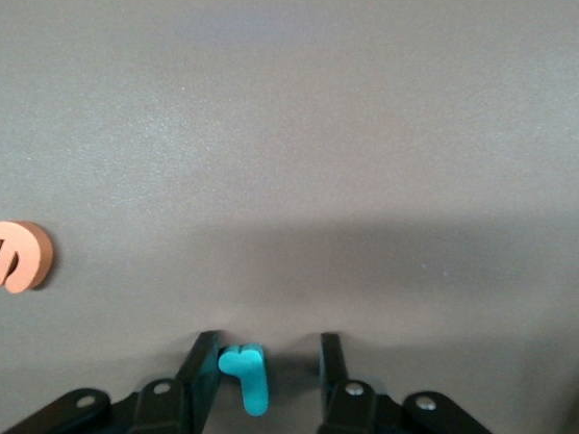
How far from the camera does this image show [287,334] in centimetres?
15.8

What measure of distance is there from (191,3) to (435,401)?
15.8 centimetres

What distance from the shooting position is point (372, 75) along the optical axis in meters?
0.15

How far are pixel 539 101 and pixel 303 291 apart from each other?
119 mm

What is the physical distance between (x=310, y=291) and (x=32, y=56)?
139mm

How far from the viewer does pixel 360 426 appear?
9.7 cm

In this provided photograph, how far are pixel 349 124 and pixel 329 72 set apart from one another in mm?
21

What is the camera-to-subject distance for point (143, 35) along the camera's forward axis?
0.15 metres

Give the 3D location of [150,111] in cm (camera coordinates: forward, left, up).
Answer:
(15.4, 5.3, 4.0)

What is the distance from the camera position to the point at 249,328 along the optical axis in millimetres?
158

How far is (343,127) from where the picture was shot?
155 mm

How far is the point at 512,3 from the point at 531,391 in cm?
15.4

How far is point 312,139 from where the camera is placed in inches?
6.09

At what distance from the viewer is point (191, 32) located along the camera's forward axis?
0.502 ft

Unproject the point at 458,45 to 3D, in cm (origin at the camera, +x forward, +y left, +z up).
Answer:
(15.3, -6.6, 6.7)

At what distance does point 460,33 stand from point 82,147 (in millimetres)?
152

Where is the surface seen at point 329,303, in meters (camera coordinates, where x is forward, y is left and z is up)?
(0.157, -0.016, -0.034)

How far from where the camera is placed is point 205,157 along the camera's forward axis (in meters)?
0.15
